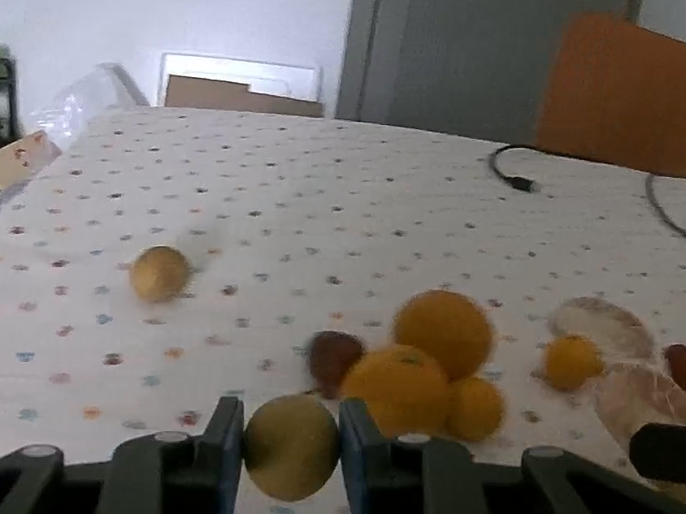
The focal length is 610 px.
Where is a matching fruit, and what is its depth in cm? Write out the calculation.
Pixel: (160, 273)
Edge pixels: (132, 288), (188, 260)
Size in pixels = √((188 − 132)² + (288 − 260)²) = 63 px
Actual size ≈ 2.9 cm
Depth = focal length × actual size ÷ size in pixels = 610 × 2.9 ÷ 63 = 28.1 cm
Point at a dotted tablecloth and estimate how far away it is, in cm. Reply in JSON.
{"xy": [301, 197], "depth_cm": 40.5}
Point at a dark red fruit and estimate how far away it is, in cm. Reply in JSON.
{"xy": [334, 356], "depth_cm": 23.8}
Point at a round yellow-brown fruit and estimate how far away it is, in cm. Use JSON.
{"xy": [290, 442], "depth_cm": 14.0}
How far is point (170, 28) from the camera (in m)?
1.640
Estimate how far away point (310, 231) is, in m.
0.362
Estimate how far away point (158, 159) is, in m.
0.434
